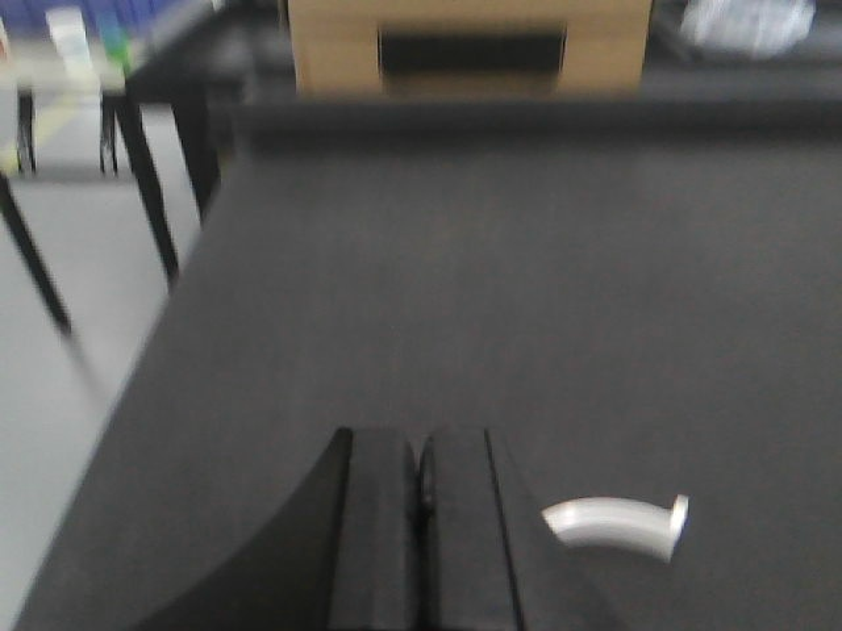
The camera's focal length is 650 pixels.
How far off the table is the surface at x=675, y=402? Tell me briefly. Relative to the table, the height of the surface at x=675, y=402 is 0.0 cm.
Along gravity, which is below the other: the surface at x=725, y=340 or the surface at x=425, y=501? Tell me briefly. Of the surface at x=725, y=340 and the surface at x=425, y=501, the surface at x=725, y=340 is lower.
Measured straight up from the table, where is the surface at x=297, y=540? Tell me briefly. Measured up from the table, the surface at x=297, y=540 is at 32.4 cm.
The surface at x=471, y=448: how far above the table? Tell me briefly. The surface at x=471, y=448 is 31.8 cm above the table.
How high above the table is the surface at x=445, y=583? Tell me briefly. Measured up from the table, the surface at x=445, y=583 is at 32.6 cm.
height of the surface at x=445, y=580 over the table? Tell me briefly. Measured up from the table, the surface at x=445, y=580 is at 32.5 cm.
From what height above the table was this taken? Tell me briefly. The lens's height over the table is 39.9 cm.
